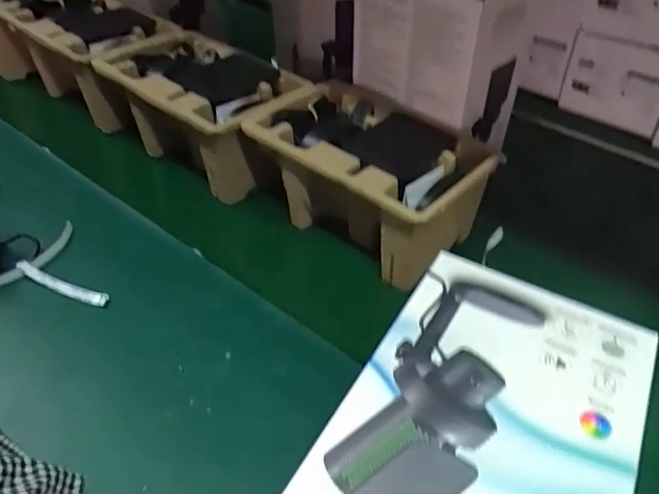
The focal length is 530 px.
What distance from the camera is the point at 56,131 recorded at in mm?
901

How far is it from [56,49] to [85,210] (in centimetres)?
24.0

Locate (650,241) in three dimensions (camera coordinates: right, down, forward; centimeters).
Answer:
(45.5, -0.8, 70.7)

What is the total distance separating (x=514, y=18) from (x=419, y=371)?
1.486 ft

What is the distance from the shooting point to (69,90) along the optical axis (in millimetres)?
787

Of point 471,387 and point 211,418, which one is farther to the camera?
point 211,418

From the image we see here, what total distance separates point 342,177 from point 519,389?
0.252m

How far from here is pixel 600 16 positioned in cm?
74.8

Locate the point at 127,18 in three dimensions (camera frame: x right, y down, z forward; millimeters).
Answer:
(-277, -317, 758)

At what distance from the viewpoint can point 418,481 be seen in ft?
0.814

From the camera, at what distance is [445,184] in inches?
18.50

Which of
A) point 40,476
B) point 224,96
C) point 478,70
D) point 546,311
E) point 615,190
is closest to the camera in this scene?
point 40,476

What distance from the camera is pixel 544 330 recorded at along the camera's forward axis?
31.7 centimetres

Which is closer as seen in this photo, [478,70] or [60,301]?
[60,301]

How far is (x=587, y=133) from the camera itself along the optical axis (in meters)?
0.795

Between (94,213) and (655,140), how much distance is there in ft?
2.449

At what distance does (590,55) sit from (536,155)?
7.10 inches

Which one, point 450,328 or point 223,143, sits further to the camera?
point 223,143

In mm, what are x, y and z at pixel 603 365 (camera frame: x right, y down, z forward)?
(163, 71, 300)

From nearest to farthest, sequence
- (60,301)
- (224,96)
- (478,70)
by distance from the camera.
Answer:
(60,301), (478,70), (224,96)

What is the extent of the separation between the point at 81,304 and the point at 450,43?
0.435 m

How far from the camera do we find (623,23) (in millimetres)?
746

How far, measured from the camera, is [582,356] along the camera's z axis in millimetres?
305
